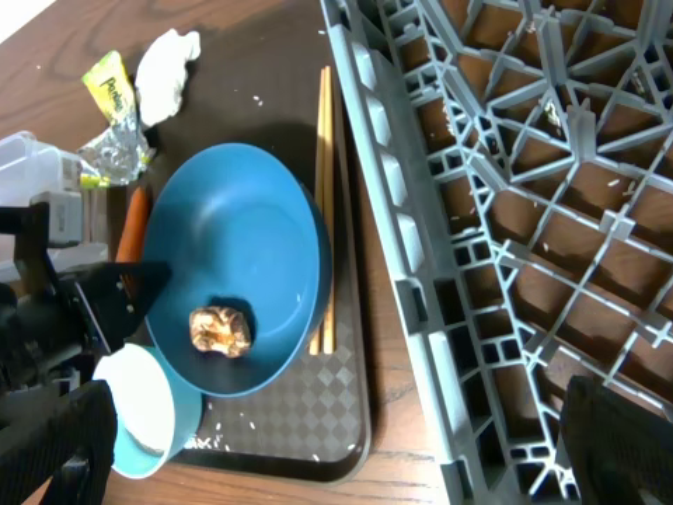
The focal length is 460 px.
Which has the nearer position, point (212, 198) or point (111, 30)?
point (212, 198)

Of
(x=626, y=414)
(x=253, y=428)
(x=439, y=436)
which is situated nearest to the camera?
(x=626, y=414)

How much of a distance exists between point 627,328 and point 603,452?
0.233 m

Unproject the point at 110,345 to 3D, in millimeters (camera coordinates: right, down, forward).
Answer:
(-171, 70, 344)

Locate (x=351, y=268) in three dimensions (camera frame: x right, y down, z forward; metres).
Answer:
(0.012, 0.013, 0.364)

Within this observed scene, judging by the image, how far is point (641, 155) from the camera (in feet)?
0.880

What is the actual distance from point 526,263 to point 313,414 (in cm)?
20.7

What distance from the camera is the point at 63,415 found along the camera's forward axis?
7.8 cm

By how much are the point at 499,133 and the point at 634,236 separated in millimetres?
104

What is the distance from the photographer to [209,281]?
0.419m

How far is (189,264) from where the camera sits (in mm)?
426

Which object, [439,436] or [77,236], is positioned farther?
[77,236]

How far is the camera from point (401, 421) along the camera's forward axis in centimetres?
34.0

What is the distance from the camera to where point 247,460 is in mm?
405

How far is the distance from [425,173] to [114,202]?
0.372m

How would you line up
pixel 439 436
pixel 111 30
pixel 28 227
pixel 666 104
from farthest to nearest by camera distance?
pixel 111 30 > pixel 28 227 > pixel 666 104 > pixel 439 436

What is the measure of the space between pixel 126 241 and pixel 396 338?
0.990 ft

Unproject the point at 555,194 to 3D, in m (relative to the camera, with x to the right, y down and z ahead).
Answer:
(0.135, -0.036, 0.278)

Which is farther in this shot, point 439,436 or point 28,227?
point 28,227

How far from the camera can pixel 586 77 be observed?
0.282 metres

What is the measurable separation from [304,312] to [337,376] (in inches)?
2.30

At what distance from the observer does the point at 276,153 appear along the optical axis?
41.0cm

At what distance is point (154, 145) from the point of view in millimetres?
493
